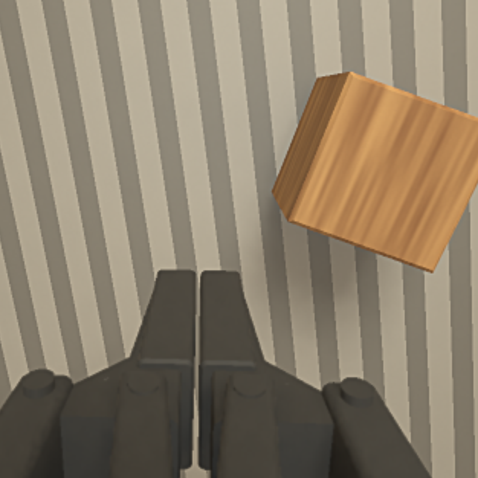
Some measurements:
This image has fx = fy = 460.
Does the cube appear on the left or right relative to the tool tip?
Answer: Right
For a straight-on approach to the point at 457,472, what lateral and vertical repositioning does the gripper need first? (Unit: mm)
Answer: 111 millimetres to the right, then 111 millimetres down
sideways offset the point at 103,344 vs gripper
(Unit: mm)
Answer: 41 millimetres to the left
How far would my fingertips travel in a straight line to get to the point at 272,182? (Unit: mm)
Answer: About 81 millimetres
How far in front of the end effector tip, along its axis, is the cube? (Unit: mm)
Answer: About 29 millimetres
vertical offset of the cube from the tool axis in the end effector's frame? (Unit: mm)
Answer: 29 millimetres up
